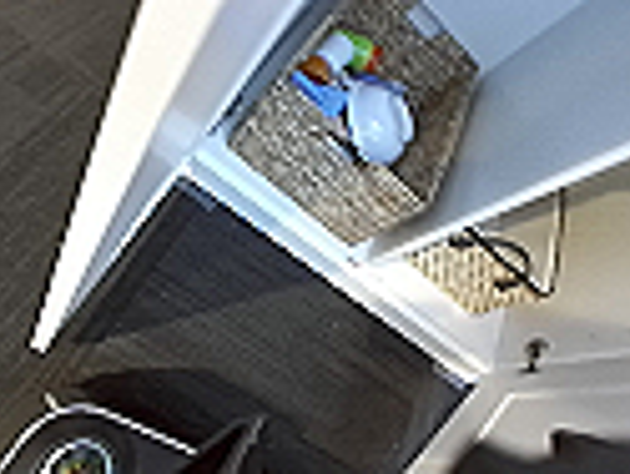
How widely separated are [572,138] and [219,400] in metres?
0.644

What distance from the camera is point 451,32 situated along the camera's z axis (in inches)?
37.61

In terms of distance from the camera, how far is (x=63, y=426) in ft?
1.248

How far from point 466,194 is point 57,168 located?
64.0cm

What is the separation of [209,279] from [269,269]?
12.1 centimetres

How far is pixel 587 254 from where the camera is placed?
38.48 inches

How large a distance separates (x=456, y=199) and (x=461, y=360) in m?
0.423

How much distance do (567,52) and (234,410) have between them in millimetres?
817

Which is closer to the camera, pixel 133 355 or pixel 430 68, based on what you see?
pixel 133 355

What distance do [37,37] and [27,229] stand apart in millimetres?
335

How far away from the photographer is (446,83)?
101.7 centimetres

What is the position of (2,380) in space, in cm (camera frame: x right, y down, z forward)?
(-40.1, 18.5, 57.9)

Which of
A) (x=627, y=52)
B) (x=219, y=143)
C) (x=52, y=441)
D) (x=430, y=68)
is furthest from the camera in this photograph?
(x=430, y=68)

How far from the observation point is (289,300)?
853 mm

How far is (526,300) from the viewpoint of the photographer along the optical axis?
35.30 inches

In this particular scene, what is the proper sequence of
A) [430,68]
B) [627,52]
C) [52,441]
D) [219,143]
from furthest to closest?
[430,68] → [219,143] → [627,52] → [52,441]

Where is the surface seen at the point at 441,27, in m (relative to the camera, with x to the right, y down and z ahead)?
(0.261, -0.433, 0.944)

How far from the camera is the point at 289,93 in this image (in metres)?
0.657

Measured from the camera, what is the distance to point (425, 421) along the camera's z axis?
0.936 m

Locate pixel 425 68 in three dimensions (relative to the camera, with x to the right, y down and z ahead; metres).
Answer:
(0.247, -0.375, 1.011)

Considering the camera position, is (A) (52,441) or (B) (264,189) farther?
(B) (264,189)

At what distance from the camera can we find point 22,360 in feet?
1.959
